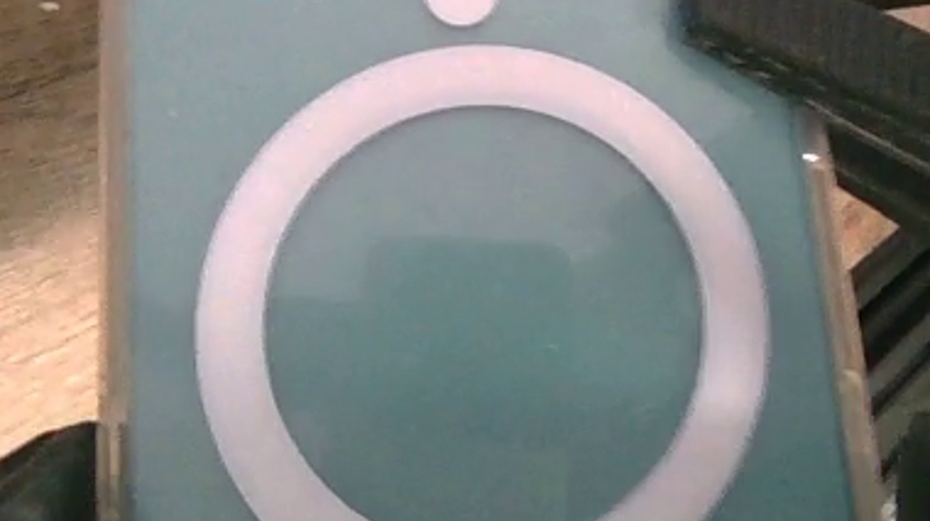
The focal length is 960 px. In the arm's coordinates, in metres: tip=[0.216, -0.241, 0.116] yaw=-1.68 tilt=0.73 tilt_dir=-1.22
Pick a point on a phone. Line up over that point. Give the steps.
Phone: pixel (485, 417)
Spot straight below the gripper: (505, 479)
Gap right in the image ≈ -0.004 m
Gap up in the image ≈ 0.009 m
Image right, in the arm's axes = (cos(yaw), sin(yaw)) = (cos(-1.68), sin(-1.68)) = (-0.109, -0.994)
Image up, in the arm's axes = (-sin(yaw), cos(yaw)) = (0.994, -0.109)
Move = gap right × image right + gap up × image up = -0.004 × (-0.109, -0.994) + 0.009 × (0.994, -0.109) = (0.009, 0.003) m
Target = tip + move = (0.216, -0.241) + (0.009, 0.003) = (0.225, -0.238) m
Distance to move = √(0.009² + 0.003²) = 0.009 m
Lined up to begin with (within 0.02 m)? 0.009 < 0.02, so yes
